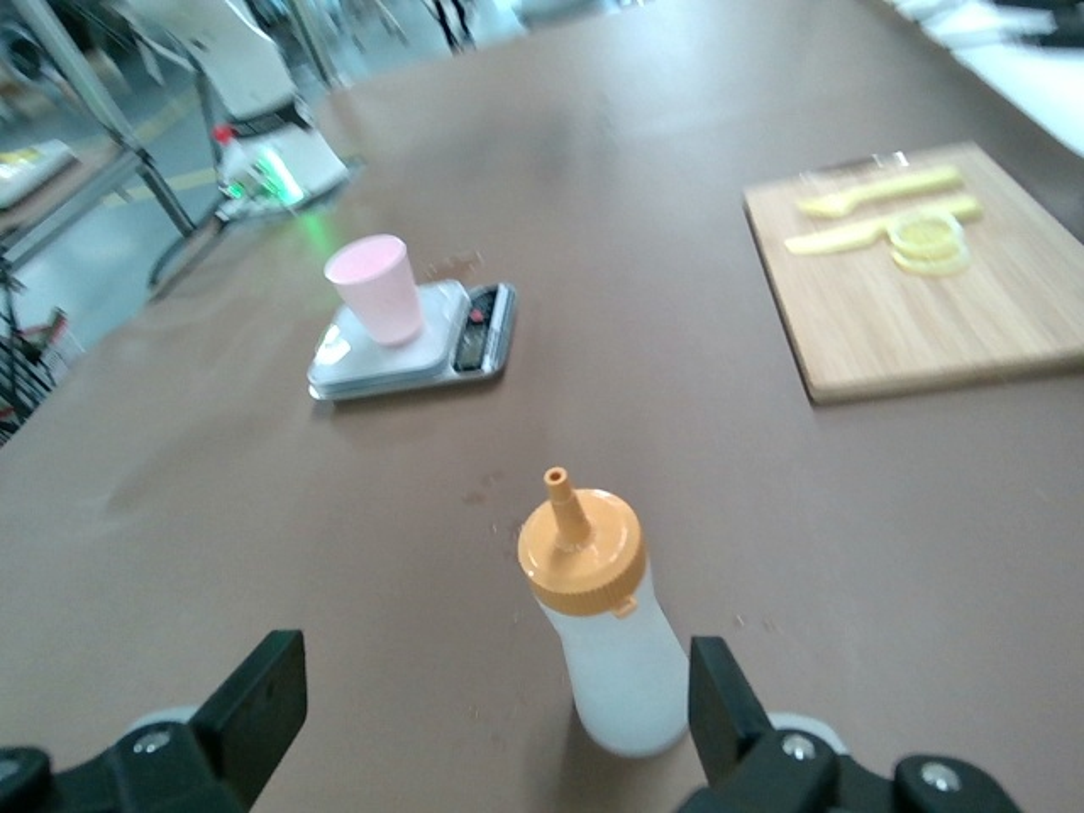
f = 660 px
the bottle at 585,563 camera depth: 264 mm.
length estimate for the pink cup: 103 mm.
distance between the bottle at 585,563 and the pink cup at 370,275: 399 mm.
the pink cup depth: 577 mm.
the pink cup aperture needed: 65 mm.
